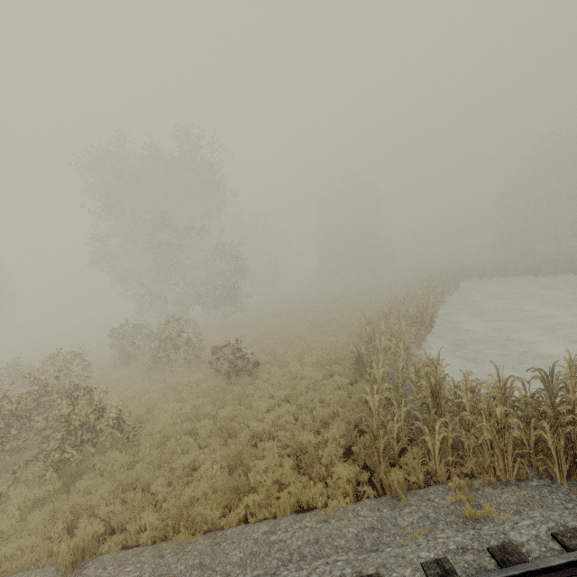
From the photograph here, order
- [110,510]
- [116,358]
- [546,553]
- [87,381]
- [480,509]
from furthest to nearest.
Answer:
[116,358]
[87,381]
[110,510]
[480,509]
[546,553]

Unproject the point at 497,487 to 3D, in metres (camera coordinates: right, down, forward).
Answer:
(4.00, 3.81, 5.54)

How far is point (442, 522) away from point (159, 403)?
1009cm

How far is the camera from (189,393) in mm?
12188

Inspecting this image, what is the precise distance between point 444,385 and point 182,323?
14.3 m

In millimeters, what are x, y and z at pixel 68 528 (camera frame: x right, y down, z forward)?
(-4904, 5345, 6418)

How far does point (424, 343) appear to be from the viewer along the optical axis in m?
15.9

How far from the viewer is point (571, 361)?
8500 millimetres

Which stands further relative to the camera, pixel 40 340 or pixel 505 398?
pixel 40 340

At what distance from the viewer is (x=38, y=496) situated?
7.23 metres

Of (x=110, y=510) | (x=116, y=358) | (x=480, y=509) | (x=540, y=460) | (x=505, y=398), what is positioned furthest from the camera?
(x=116, y=358)

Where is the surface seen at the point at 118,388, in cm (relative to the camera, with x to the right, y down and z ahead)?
(-830, 487, 1409)

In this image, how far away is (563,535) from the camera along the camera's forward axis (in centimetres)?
430

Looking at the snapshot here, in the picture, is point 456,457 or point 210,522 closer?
point 210,522

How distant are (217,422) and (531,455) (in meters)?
8.59

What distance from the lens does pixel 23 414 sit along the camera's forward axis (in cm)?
951

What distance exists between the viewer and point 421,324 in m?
16.0

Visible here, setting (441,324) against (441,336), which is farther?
(441,324)

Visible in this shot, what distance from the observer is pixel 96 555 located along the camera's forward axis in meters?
5.70

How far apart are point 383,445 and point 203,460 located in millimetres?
4824

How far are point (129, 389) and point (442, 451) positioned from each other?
12955 millimetres

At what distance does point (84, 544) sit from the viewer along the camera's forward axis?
5344mm
